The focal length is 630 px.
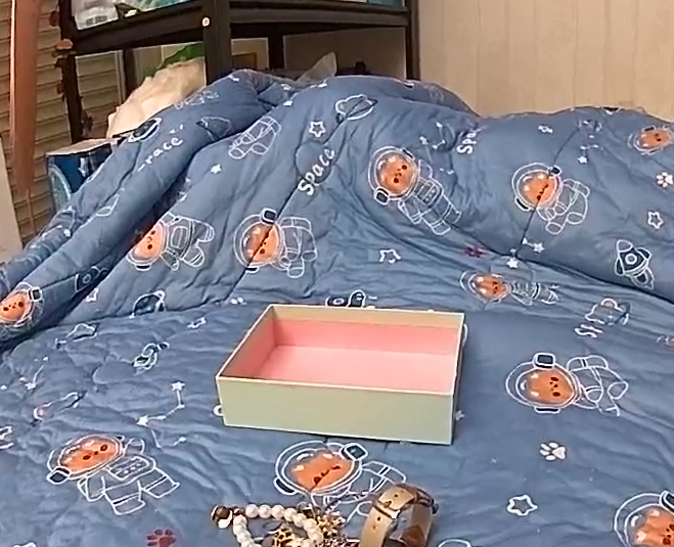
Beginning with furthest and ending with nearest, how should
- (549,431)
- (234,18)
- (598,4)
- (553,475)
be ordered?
(598,4), (234,18), (549,431), (553,475)

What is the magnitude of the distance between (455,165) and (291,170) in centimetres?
21.7

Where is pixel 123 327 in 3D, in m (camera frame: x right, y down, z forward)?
(-0.262, 0.059, 0.740)

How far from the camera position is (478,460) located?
45.9 centimetres

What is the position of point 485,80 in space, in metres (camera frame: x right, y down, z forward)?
(0.389, -0.540, 1.638)

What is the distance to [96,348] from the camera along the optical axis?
687 millimetres

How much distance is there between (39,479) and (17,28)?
0.912 metres

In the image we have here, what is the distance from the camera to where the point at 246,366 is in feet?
1.905

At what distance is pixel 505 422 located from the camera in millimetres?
502

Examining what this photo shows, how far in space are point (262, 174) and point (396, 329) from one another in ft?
0.985

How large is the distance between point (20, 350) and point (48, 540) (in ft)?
1.176

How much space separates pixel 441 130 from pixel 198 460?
0.583 m

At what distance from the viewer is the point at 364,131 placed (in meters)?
0.826

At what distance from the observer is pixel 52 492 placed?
1.454ft

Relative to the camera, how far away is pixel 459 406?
1.751 feet

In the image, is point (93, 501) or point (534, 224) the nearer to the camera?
point (93, 501)

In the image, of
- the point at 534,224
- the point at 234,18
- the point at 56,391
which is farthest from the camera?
the point at 234,18

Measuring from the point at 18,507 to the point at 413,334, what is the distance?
0.399 meters

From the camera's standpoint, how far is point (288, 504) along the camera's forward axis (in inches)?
16.91

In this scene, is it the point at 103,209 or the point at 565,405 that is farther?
the point at 103,209

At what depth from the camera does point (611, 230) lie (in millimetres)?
726

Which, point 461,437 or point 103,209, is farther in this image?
point 103,209

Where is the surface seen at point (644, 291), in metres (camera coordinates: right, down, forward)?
(0.372, 0.012, 0.702)
